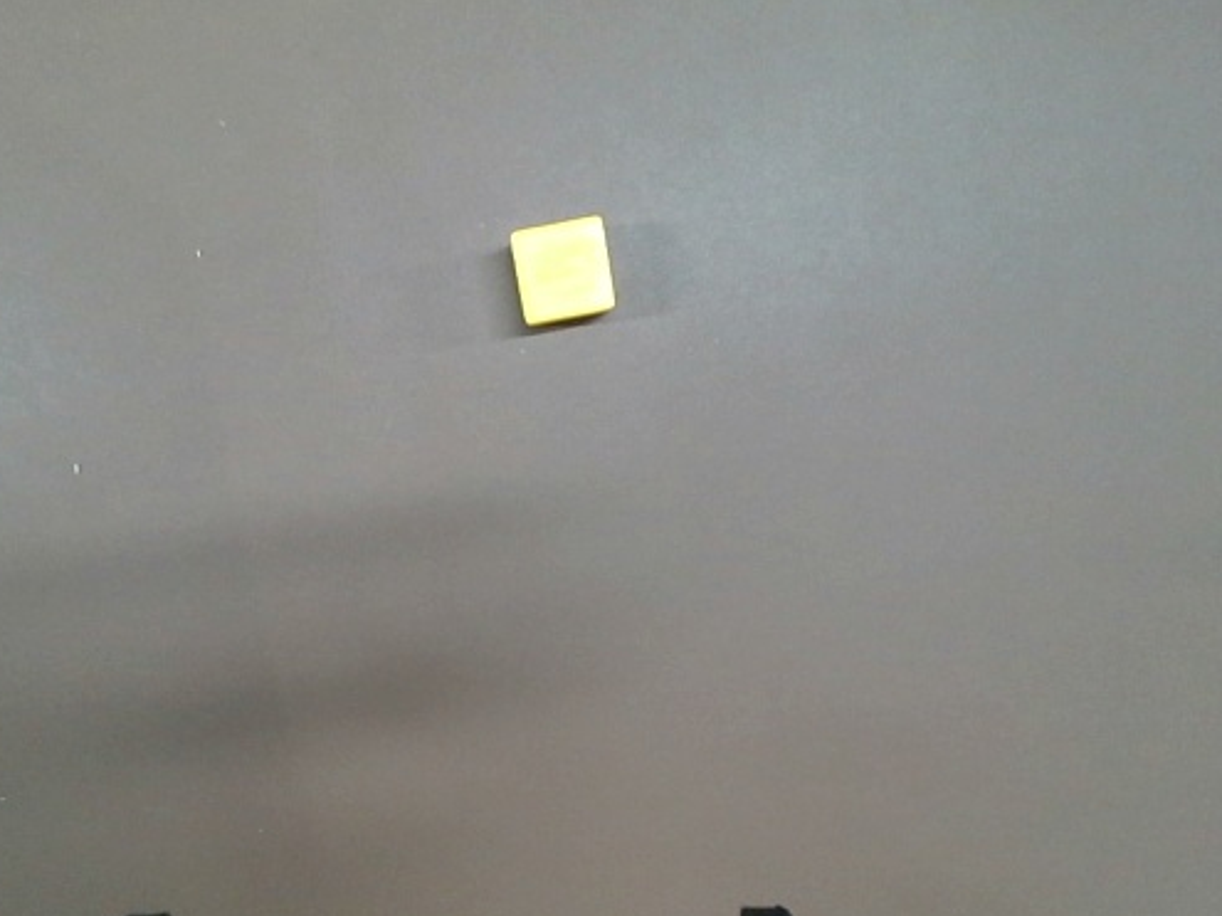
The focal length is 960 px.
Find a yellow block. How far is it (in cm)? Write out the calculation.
Location: (561, 258)
Opposite edges: (554, 222), (571, 319)
Size in the image = √((571 − 554)² + (319 − 222)²) = 98 px
Physical size ≈ 5.2 cm
Distance from the camera = focal length × physical size / size in the image = 960 × 5.2 / 98 = 50.9 cm
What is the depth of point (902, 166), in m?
0.541
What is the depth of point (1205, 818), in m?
0.628
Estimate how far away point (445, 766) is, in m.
0.637
